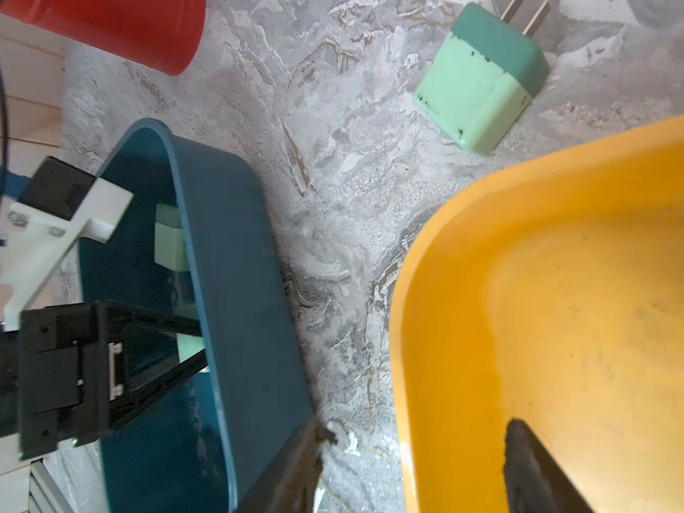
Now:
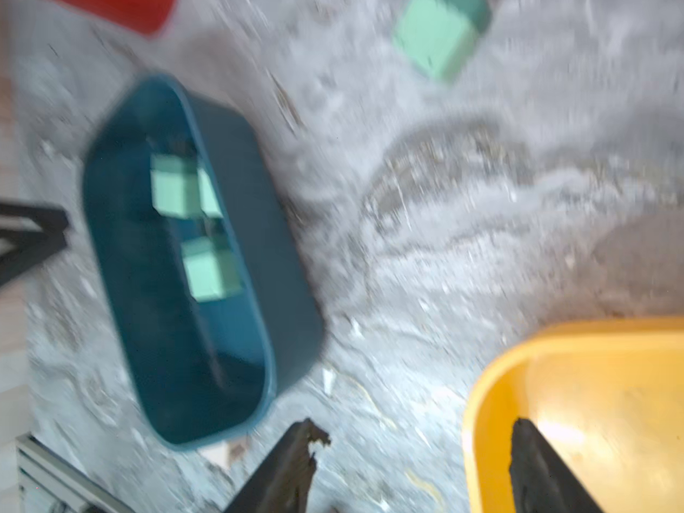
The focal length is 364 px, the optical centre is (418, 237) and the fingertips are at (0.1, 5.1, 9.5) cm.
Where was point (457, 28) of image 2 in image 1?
[499, 86]
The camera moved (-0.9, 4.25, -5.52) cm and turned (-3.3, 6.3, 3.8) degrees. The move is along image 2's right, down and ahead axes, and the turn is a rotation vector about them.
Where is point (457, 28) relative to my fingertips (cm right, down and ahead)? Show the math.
Match in image 1: (499, 86)
Lens distortion: small, but non-square pixels can throw off triangulation
Depth by eye: about 20.2 cm
Right of the camera: about 2.2 cm
Down from the camera: about -10.8 cm
Offset = (right, down, depth) - fingertips = (2.2, -10.8, 20.2) - (0.1, 5.1, 9.5) = (2.1, -15.9, 10.7) cm
Between the fingers? no
